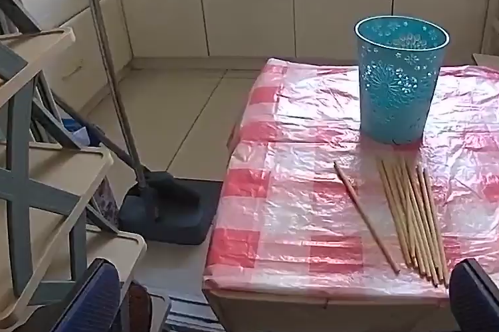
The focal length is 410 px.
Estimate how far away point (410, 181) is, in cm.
52.0
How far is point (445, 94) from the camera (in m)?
0.694
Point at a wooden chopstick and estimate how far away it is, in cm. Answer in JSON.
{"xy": [341, 175], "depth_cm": 53.7}
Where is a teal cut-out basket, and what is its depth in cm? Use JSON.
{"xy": [400, 101], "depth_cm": 53.8}
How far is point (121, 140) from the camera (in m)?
1.385
